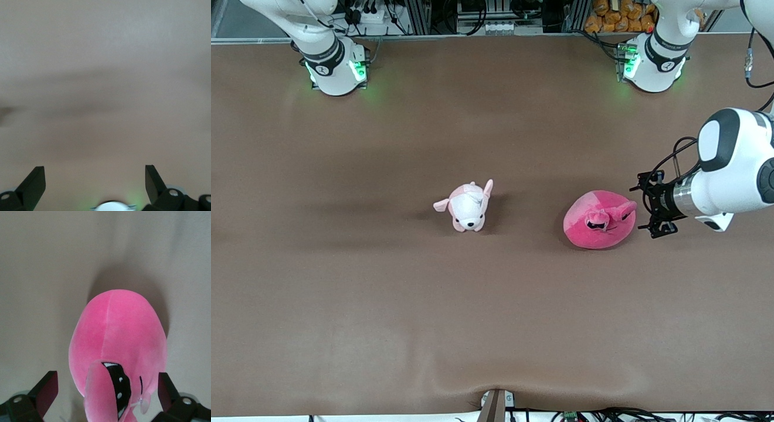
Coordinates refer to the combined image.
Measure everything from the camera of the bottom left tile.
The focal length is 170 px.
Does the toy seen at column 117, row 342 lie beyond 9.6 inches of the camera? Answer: No
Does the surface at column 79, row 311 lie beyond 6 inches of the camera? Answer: Yes
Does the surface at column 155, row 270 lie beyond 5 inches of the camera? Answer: Yes
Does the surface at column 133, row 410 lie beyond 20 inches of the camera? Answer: No
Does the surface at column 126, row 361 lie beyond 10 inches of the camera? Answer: No
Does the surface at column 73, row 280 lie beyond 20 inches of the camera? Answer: No
